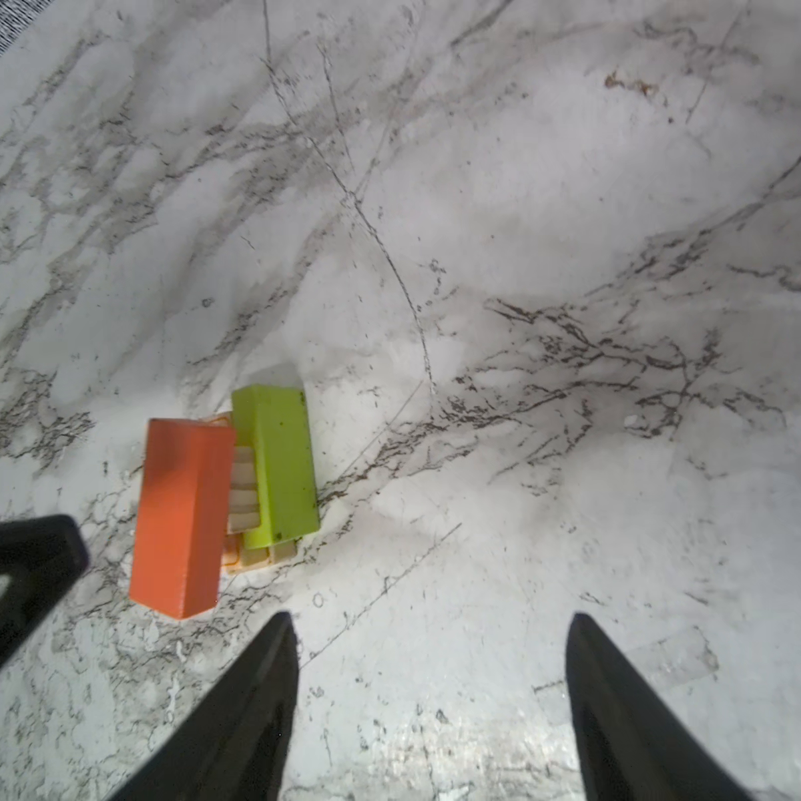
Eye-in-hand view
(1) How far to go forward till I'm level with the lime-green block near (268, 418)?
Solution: approx. 9.7cm
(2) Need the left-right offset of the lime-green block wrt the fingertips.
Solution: left by 6.6cm
